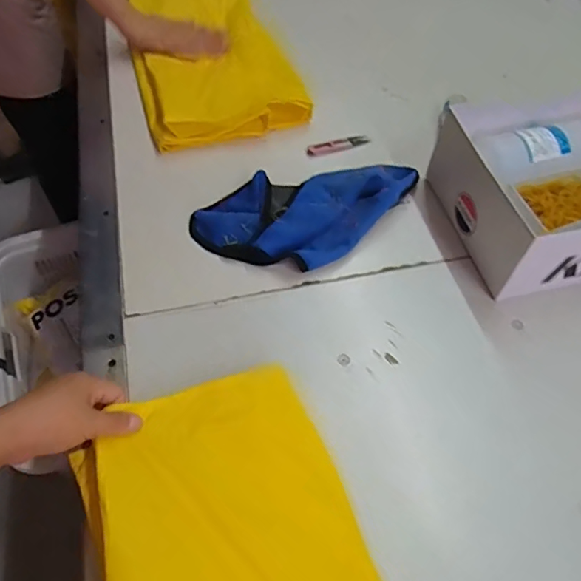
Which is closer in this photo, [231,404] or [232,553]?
[232,553]

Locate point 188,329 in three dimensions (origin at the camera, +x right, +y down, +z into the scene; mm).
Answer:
(-121, 46, 622)

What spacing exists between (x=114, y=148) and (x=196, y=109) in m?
0.139

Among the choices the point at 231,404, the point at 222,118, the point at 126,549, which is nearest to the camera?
the point at 126,549

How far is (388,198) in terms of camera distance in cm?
69.8

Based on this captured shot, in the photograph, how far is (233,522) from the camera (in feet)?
1.519

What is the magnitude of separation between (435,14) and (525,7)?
21.3cm

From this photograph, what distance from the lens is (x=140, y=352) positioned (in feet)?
1.959

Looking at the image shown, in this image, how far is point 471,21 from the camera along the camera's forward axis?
4.235ft

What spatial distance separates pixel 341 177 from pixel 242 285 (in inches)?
8.83

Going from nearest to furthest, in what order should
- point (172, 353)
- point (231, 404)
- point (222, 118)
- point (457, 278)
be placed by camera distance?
point (231, 404)
point (172, 353)
point (457, 278)
point (222, 118)

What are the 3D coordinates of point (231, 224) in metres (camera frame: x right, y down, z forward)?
(-0.079, -0.088, 0.698)

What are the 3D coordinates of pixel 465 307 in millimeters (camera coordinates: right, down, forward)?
(215, 20, 642)

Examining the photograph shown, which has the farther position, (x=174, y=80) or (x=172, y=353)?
(x=174, y=80)

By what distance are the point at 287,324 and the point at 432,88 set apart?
1.032m

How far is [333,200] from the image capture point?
0.709 metres

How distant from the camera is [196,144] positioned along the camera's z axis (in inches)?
30.93

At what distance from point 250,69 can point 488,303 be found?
0.590 m

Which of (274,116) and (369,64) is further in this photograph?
(369,64)

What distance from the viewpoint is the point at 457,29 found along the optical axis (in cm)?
130.7

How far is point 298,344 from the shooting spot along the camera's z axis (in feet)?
1.996

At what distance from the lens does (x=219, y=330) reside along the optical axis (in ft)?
2.040

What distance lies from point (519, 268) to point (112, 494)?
0.481 m
